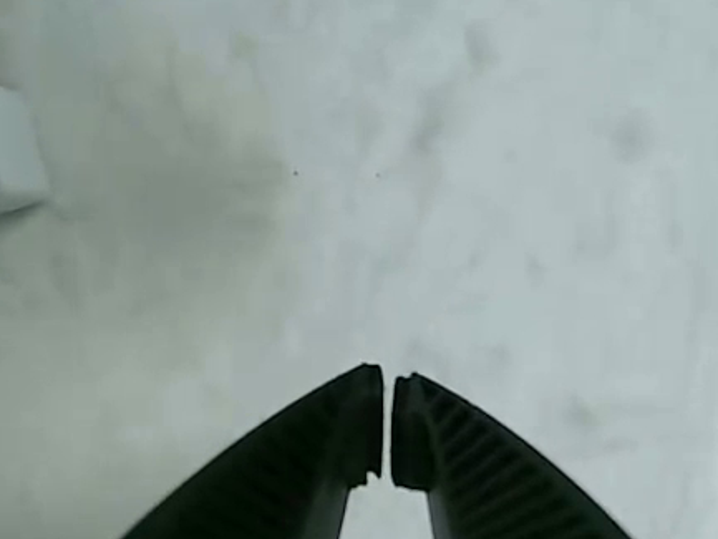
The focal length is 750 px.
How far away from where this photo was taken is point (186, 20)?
0.20 meters

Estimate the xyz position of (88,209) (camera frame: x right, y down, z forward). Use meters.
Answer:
(-0.070, -0.015, 0.206)

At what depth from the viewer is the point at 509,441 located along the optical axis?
115mm

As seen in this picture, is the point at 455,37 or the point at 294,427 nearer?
the point at 294,427

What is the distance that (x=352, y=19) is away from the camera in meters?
0.20

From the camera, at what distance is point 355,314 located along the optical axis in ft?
0.67

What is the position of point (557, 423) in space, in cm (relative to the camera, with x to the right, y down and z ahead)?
(5.5, 4.3, 20.1)

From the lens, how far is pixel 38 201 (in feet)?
0.68

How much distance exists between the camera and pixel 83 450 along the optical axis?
207 mm

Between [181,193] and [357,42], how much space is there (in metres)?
0.06

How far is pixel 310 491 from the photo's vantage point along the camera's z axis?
0.10 m

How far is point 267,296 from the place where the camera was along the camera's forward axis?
0.20 metres

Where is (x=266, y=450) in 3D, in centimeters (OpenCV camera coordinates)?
(-1.4, 2.7, 11.3)

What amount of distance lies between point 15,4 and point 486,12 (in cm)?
12.2

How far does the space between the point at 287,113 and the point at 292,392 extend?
75 mm

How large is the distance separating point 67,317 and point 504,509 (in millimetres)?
146

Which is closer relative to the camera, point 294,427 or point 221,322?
point 294,427

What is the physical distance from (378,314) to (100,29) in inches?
4.07

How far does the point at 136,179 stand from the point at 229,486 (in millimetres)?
121

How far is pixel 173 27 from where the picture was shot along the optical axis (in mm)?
204
